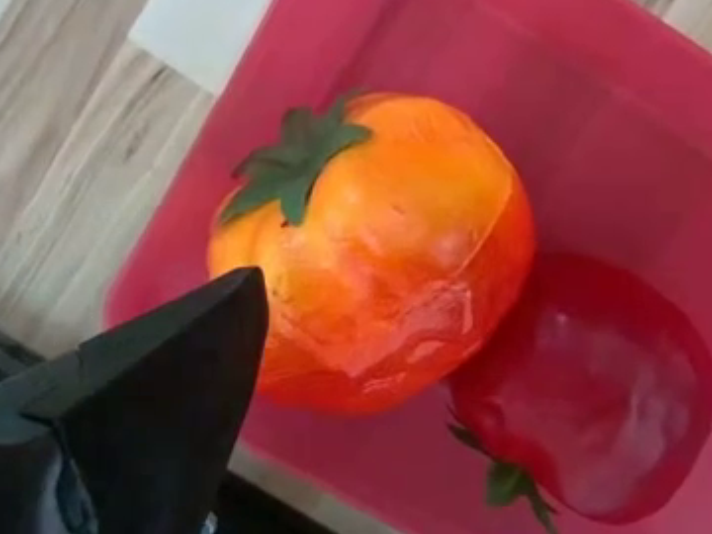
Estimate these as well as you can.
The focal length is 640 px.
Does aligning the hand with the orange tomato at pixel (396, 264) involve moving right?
No.

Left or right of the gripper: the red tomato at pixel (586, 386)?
Right.

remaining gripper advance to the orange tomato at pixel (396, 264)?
Roughly 0.6 inches.

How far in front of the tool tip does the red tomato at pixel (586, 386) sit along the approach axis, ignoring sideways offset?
Roughly 1.2 inches.

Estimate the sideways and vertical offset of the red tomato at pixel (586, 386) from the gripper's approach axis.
Right 0.9 inches, down 1.6 inches.

